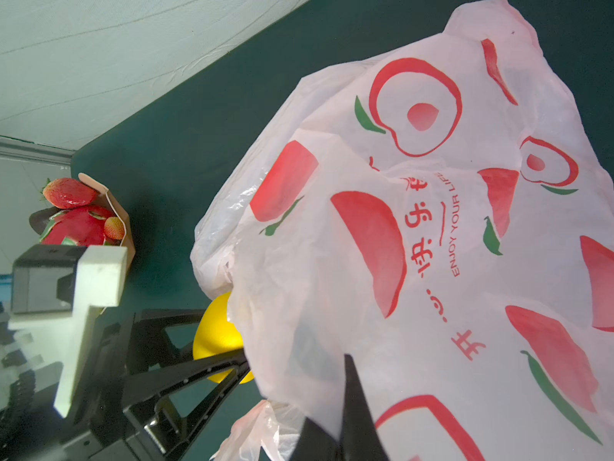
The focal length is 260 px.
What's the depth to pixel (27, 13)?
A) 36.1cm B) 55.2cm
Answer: A
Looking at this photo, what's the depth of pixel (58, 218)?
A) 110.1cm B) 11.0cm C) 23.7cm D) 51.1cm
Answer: D
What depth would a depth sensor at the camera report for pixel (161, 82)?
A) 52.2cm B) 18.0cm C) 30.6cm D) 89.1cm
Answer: A
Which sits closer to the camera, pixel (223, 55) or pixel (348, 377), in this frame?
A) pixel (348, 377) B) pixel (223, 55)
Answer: A
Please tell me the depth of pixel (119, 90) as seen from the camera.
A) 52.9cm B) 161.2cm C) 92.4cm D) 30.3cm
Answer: A
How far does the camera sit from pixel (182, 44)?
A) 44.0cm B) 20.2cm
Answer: A
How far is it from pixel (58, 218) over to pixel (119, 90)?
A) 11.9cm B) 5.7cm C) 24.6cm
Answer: C
